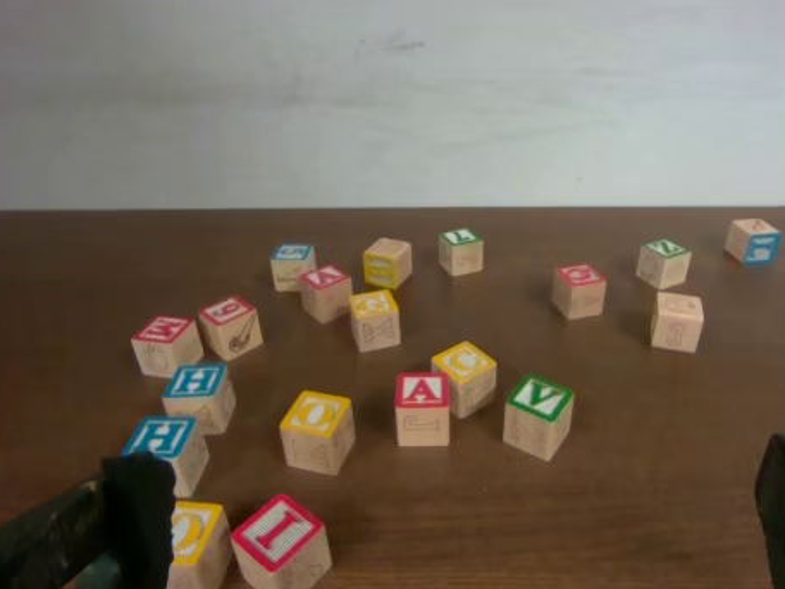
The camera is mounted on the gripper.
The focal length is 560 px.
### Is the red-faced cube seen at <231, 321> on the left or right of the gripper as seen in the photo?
left

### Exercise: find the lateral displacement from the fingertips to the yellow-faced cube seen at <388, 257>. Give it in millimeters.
50 mm left

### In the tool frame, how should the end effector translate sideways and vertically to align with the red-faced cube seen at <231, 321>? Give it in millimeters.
149 mm left / 121 mm down

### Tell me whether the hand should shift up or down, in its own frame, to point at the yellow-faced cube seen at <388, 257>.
down

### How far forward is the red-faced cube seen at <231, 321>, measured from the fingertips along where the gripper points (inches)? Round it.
10 in

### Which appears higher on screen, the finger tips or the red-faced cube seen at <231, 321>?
the red-faced cube seen at <231, 321>

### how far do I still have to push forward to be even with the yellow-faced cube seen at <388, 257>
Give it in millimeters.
353 mm

